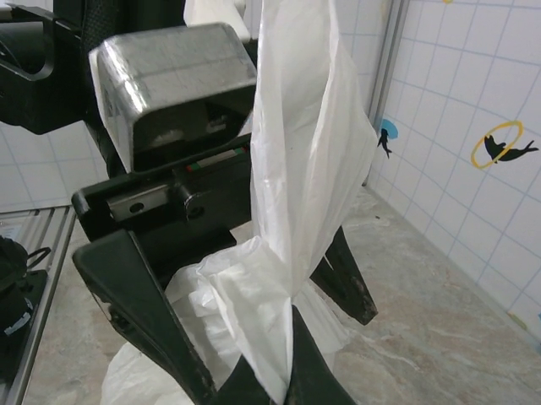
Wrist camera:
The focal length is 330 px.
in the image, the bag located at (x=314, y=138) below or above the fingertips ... above
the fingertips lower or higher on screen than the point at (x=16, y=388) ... higher
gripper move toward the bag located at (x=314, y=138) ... 0.011 m right; 0.045 m up; 0.034 m forward
